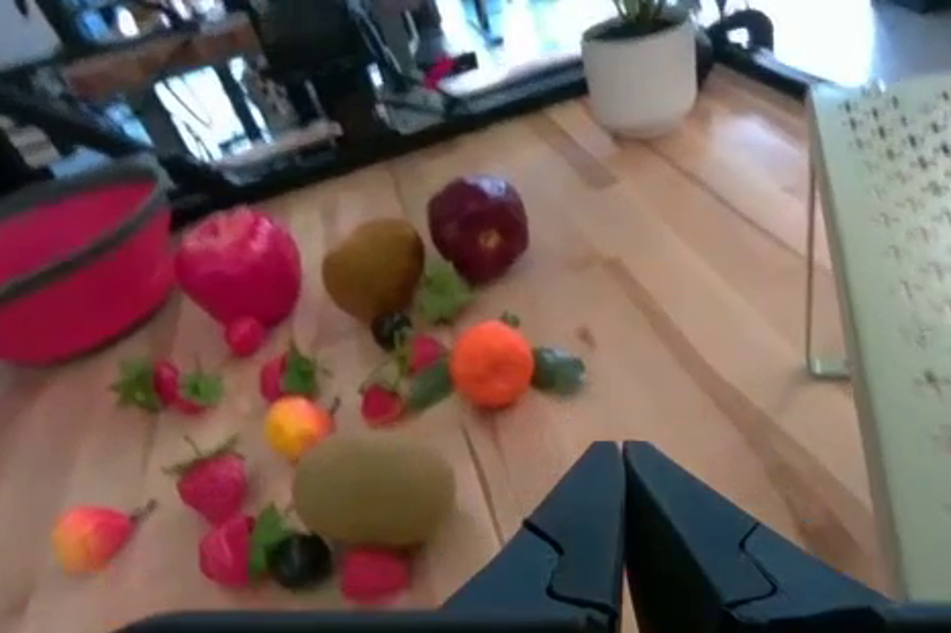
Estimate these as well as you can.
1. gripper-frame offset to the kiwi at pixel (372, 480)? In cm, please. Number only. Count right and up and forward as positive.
-9, -9, 15
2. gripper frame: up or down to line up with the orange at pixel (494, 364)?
down
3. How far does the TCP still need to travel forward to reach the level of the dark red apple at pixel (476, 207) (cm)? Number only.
33
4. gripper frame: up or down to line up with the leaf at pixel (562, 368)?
down
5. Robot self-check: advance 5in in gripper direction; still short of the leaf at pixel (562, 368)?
Yes
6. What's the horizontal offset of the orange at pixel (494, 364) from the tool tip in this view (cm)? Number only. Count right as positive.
-5
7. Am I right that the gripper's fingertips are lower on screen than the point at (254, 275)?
Yes
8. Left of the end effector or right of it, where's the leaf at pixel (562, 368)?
left
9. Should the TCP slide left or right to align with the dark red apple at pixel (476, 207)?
left
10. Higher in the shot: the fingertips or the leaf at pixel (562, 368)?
The leaf at pixel (562, 368)
